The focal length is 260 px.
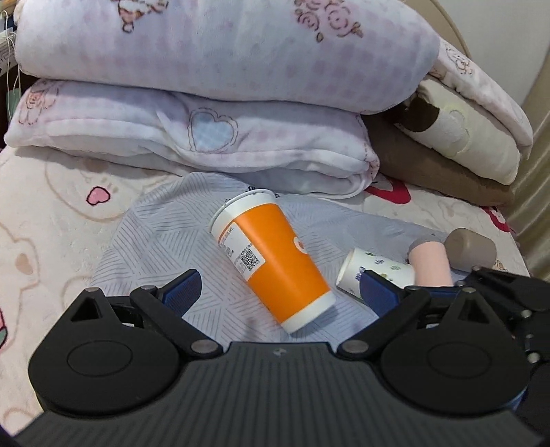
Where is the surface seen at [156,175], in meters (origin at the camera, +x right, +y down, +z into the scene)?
(-0.181, -0.053, 0.351)

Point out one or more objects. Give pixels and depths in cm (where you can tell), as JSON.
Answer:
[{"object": "orange paper cup", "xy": [275, 261], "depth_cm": 22.9}, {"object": "grey striped cloth", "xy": [154, 240], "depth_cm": 27.1}, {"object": "brown cushion", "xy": [429, 172], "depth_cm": 52.1}, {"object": "pink cup", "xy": [430, 264], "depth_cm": 30.7}, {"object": "small white patterned cup", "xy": [374, 271]}, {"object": "grey-brown cup", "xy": [470, 249], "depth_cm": 34.8}]

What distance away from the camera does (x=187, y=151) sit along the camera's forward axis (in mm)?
326

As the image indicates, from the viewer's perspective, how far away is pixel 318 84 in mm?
286

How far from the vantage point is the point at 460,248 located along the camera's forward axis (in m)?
0.358

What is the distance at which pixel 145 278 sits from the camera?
238 millimetres

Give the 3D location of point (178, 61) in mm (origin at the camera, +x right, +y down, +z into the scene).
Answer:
(-113, -171, 240)

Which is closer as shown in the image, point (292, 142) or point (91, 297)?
point (91, 297)

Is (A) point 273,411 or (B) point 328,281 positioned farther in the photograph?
(B) point 328,281

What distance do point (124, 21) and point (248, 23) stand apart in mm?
142

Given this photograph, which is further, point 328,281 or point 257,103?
point 257,103

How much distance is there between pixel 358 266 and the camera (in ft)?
0.891

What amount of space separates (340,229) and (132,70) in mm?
355

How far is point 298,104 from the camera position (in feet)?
1.119

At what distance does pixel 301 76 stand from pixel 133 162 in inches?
10.37

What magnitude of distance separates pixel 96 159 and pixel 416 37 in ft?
1.649

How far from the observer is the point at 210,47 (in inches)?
9.19

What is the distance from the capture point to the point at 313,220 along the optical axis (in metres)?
0.364
